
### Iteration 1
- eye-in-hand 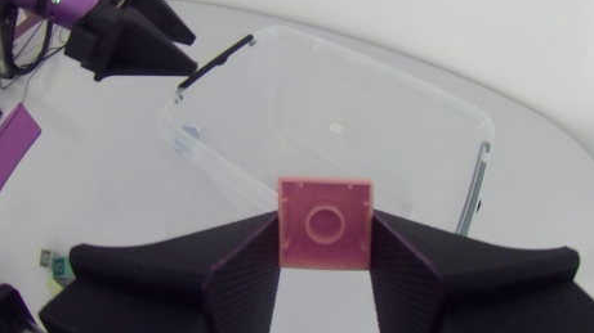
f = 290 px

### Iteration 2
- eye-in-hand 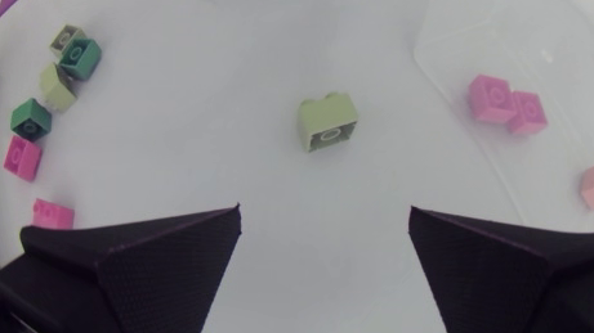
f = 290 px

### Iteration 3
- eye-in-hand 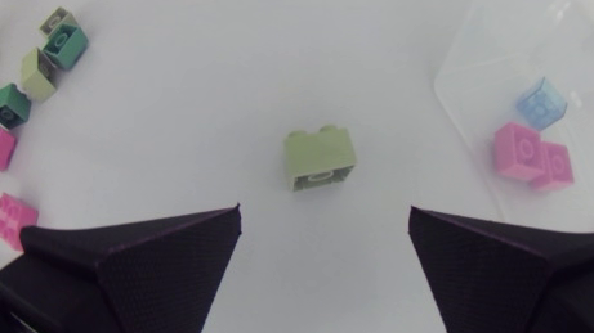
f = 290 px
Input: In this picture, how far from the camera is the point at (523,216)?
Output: Around 156 mm.
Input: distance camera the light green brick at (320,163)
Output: About 133 mm from the camera.
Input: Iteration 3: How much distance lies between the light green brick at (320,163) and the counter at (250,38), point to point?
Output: That's roughly 116 mm.
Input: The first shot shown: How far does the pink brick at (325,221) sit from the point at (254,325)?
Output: Just about 42 mm.
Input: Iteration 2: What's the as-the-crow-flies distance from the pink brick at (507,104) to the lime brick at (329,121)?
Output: 150 mm
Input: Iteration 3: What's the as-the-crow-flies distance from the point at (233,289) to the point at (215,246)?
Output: Just about 64 mm.
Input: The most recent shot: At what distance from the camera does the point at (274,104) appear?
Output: 176 mm from the camera.
